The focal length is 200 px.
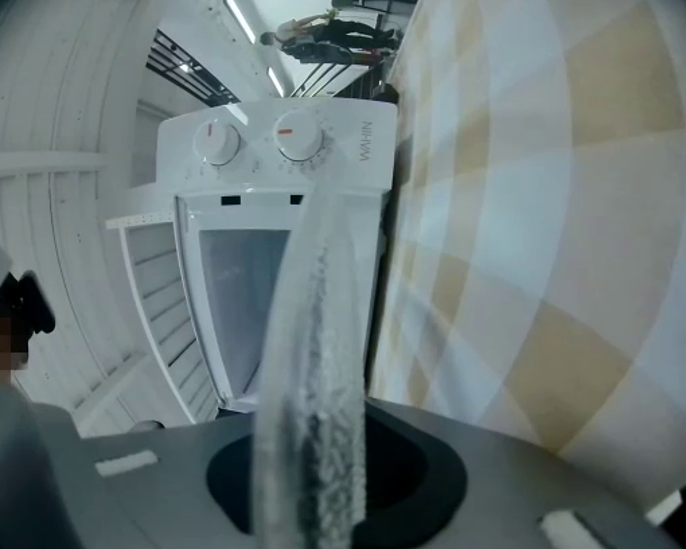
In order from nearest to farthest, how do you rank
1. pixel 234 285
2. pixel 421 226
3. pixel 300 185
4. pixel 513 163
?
pixel 513 163
pixel 421 226
pixel 300 185
pixel 234 285

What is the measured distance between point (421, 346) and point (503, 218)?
0.311ft

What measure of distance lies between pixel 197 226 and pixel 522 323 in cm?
28.6

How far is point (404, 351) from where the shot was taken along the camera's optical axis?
159mm

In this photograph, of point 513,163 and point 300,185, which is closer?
point 513,163

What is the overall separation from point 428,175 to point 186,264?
27.5 cm

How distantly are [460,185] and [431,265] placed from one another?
0.172 ft

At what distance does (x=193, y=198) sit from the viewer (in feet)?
0.656

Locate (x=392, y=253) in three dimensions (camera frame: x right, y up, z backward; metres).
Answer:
(0.055, 0.024, -0.225)

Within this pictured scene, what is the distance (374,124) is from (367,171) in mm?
42

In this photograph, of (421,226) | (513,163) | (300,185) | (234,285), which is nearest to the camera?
(513,163)

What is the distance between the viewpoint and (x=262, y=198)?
20.4 centimetres

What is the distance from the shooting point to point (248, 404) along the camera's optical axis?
0.286m

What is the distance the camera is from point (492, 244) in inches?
2.70

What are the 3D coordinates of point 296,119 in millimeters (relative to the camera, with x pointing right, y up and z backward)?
(-35, 119, -137)

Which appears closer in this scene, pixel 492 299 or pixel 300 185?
pixel 492 299

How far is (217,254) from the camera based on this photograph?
0.809ft

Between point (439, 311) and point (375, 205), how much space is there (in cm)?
13.3

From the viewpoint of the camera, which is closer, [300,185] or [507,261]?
[507,261]

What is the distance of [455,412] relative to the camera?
0.249 ft

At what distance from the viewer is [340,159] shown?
16.4 centimetres

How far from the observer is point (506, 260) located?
61 millimetres

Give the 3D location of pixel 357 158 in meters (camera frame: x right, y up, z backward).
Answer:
(0.011, 0.099, -0.163)
